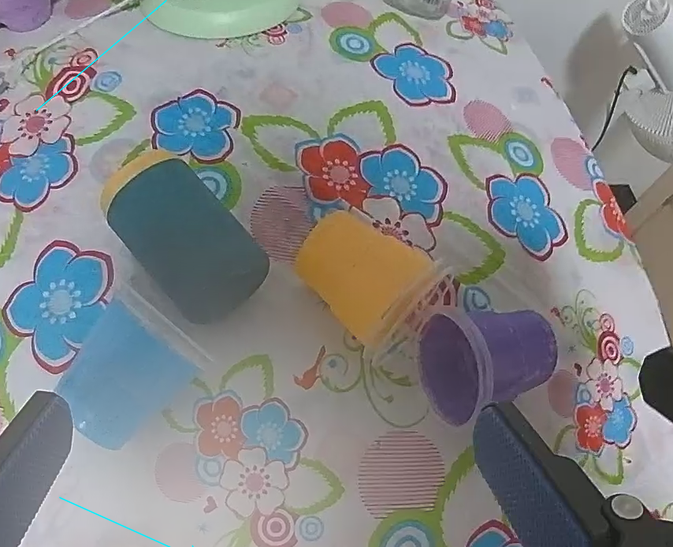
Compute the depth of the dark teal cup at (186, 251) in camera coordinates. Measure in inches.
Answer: That's 10.9 inches.
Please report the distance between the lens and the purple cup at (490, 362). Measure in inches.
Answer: Somewhere near 10.1 inches.
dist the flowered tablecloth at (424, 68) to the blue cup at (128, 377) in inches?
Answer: I'd say 15.6 inches.
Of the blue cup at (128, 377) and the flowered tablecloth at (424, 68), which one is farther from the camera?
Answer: The flowered tablecloth is further away.
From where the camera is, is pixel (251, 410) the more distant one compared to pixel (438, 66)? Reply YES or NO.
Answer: NO.
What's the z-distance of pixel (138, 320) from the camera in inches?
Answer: Looks like 9.1 inches.
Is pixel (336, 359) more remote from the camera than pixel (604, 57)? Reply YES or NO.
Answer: NO.
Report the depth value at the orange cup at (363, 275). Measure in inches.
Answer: Around 10.9 inches.
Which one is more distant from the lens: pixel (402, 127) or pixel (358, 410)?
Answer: Looks like pixel (402, 127).
